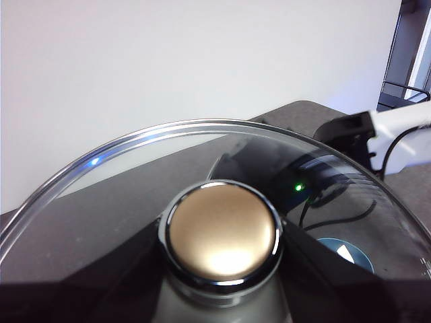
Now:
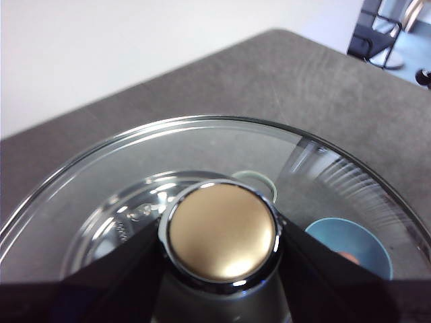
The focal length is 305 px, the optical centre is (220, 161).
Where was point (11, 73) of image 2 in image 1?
[102, 133]
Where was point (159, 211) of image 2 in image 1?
hidden
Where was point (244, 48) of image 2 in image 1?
[273, 115]
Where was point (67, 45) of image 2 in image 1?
[140, 114]
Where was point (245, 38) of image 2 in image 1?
[274, 108]
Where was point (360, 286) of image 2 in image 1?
on the gripper
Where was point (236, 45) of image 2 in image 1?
[266, 113]
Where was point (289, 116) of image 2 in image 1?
hidden
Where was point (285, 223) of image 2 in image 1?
on the gripper
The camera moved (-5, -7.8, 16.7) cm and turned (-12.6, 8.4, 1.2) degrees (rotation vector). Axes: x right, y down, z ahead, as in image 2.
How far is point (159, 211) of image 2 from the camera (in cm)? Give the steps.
Same point in image 1: hidden, so can't triangulate
Depth ≈ 18.8 cm
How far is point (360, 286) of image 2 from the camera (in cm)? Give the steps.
Same point in image 1: it moves with the camera, so can't triangulate
Depth ≈ 6.7 cm
